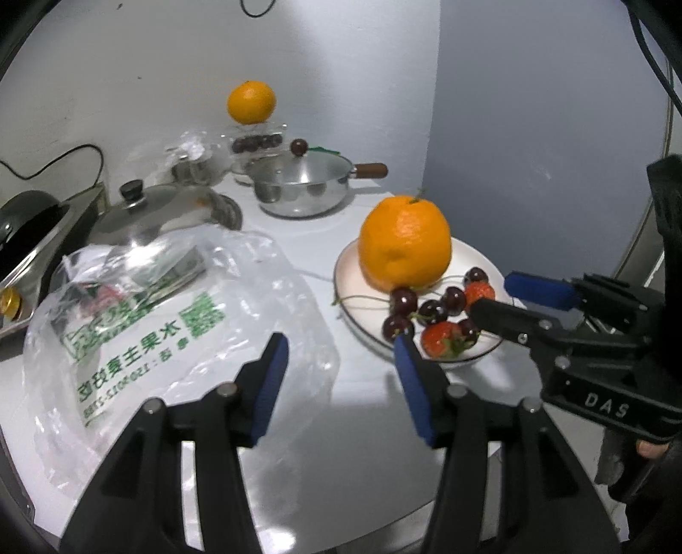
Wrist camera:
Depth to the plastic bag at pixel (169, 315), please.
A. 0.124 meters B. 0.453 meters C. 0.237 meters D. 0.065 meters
C
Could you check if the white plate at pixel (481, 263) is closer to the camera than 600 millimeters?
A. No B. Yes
B
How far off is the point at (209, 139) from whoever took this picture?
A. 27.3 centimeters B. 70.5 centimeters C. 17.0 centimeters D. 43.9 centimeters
D
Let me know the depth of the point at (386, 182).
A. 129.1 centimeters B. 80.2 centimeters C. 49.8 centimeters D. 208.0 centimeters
B
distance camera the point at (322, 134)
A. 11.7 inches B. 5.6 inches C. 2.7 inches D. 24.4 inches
D
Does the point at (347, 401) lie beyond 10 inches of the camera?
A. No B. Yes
A
